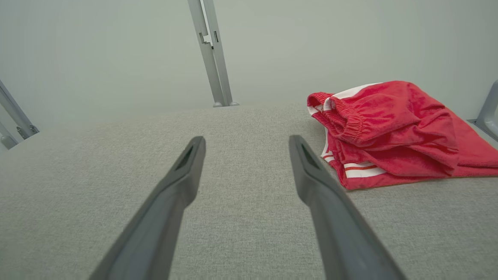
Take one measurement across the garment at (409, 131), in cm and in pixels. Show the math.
Physical span ≈ 13.2 cm
Opposite edges: (405, 82), (415, 182)
Apparent span = √((415 − 405)² + (182 − 82)²) = 100 px
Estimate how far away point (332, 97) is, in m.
0.293
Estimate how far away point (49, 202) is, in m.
0.319
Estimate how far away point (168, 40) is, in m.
0.738
